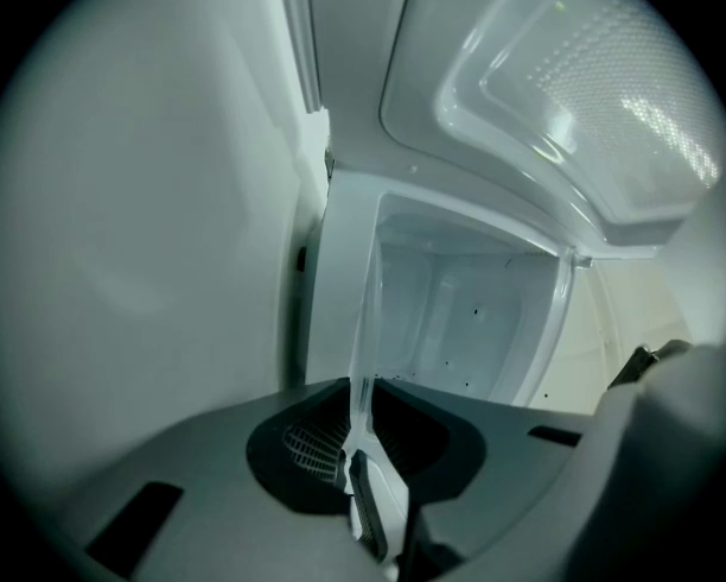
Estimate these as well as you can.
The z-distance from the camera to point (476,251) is 231 mm.
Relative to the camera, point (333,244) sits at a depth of 93 mm.
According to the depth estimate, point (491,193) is 73 mm from the camera.
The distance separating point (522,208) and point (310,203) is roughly 139 mm.
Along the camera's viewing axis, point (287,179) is 81 mm out.
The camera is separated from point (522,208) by 76 mm.
